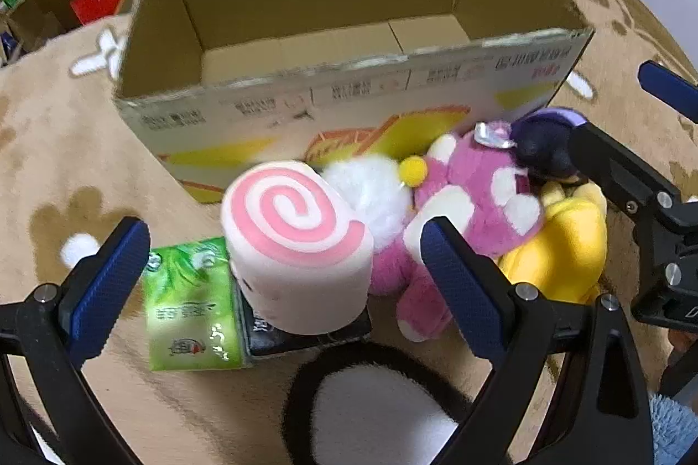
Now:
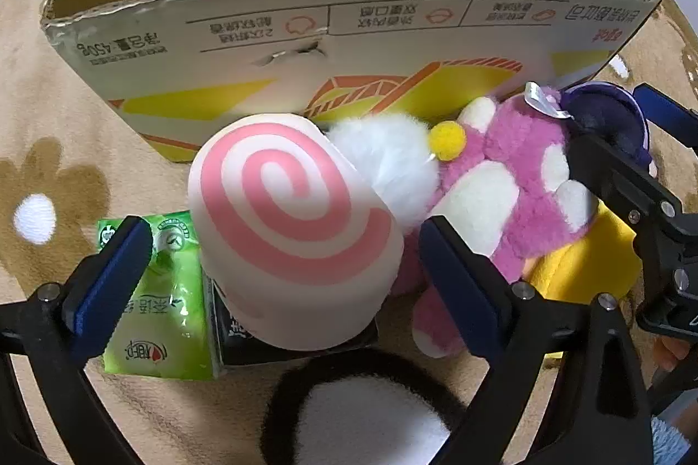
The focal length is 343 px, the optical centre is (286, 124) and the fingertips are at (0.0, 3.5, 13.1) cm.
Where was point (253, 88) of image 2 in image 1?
[264, 144]
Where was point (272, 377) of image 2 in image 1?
[290, 371]
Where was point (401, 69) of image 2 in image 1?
[371, 123]
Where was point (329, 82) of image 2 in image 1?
[318, 136]
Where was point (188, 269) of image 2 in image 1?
[220, 281]
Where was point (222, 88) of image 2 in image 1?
[242, 144]
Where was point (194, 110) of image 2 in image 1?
[222, 161]
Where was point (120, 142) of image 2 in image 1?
[155, 189]
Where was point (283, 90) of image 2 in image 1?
[285, 144]
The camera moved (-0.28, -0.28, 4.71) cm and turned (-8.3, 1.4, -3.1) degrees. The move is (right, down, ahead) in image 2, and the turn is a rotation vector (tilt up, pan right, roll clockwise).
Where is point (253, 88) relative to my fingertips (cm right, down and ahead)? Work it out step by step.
Match in image 1: (264, 144)
Lens distortion: small
Corrected for the turn = (264, 144) rotated by (8.3, -1.4, 3.1) degrees = (256, 93)
Disparity in y = 93 − 88 = 5 px, too small to triangulate
Depth ≈ 11.4 cm
Right of the camera = (x − centre x) × depth / focal length = (253 − 286) × 11.4 / 343 = -1.1 cm
Down from the camera = (y − centre y) × depth / focal length = (88 − 124) × 11.4 / 343 = -1.2 cm
From the fingertips = (right, down, depth) − fingertips = (-1.1, -1.2, 11.4) − (0.0, 3.5, 13.1) = (-1.1, -4.7, -1.7) cm
Between the fingers? no
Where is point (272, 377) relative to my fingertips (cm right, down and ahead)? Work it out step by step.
Match in image 1: (290, 371)
Lens distortion: noticeable, but triangulation still works here
Corrected for the turn = (290, 371) rotated by (8.3, -1.4, 3.1) degrees = (271, 302)
Disparity in y = 302 − 377 = -75 px
Pixels from centre = 302 − 124 = 178 px
Depth = (focal length × move down − pixels from centre × move ahead) / disparity = (343 × (-0.28) − 178 × 4.71) / (-75) = (-96.04 − 838.38) / (-75) = -934.42 / (-75) = 12.5 cm
Right of the camera ≈ -0.6 cm
Down from the camera ≈ 11.6 cm
From the fingertips = (right, down, depth) − fingertips = (-0.6, 11.6, 12.5) − (0.0, 3.5, 13.1) = (-0.6, 8.1, -0.6) cm
Between the fingers? no
